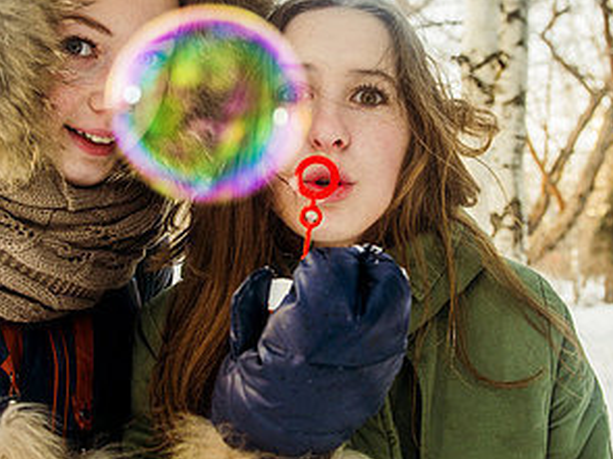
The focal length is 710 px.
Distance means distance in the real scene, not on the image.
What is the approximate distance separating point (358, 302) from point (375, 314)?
0.04 m

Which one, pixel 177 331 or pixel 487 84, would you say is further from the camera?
pixel 487 84

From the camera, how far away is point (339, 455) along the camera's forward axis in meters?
1.33

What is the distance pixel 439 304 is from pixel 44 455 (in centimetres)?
88

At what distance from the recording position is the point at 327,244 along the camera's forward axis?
167 centimetres

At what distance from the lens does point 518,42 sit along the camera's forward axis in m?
3.68

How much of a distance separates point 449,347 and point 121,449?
2.51 ft

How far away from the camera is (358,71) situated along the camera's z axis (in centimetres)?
158

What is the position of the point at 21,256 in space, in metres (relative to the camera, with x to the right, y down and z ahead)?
(-0.60, 0.06, 1.52)

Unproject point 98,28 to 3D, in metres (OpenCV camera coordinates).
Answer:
(-0.47, -0.45, 1.56)

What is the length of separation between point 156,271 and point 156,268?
2.0 inches

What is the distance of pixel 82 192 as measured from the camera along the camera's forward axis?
1645 mm

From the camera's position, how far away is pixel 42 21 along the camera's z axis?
1.49 metres

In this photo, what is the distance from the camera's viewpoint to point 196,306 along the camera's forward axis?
168 cm

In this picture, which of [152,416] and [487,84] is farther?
[487,84]

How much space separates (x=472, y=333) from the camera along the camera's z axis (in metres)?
1.61

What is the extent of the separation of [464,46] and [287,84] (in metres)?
2.39

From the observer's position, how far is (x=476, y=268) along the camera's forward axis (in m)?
1.68

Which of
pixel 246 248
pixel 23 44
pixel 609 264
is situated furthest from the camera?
pixel 609 264

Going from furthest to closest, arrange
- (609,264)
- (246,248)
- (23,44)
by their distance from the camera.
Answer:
1. (609,264)
2. (246,248)
3. (23,44)

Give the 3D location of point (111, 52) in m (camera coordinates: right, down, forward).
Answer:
(-0.44, -0.40, 1.59)

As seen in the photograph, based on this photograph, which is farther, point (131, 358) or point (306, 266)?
point (131, 358)

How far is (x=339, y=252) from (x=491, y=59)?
2.82 m
